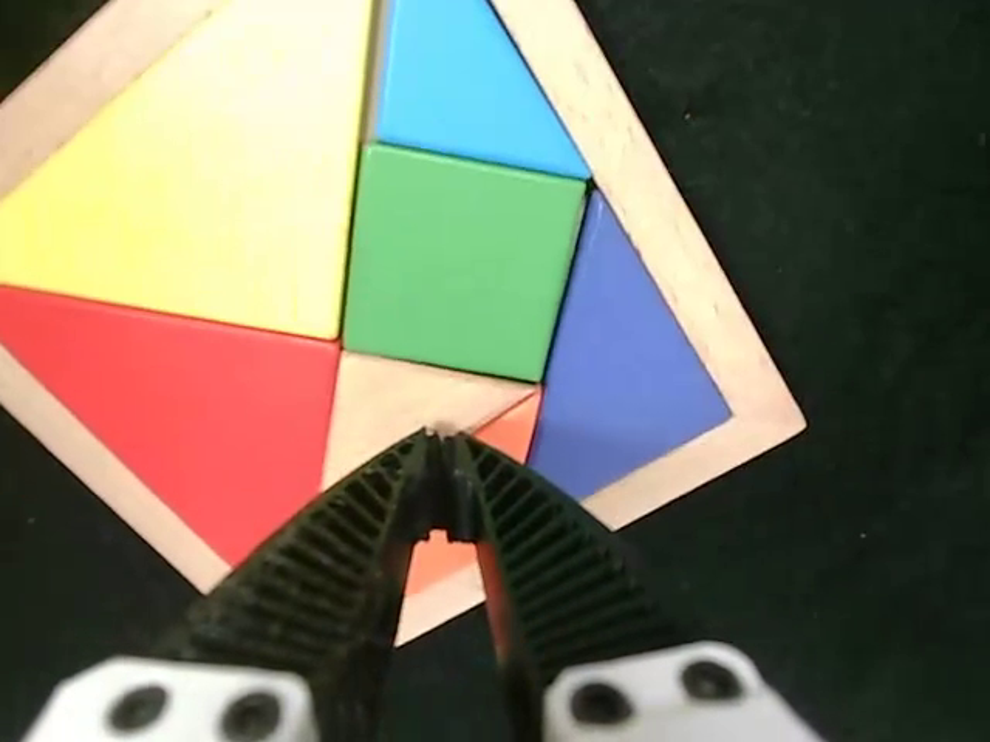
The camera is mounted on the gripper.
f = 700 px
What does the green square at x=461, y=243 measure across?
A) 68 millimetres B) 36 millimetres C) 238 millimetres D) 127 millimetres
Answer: B
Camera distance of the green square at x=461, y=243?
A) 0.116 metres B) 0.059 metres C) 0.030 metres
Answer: A
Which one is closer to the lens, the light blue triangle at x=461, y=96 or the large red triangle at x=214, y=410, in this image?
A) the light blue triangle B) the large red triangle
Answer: A
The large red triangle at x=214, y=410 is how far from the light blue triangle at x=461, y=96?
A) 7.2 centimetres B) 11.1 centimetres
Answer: A
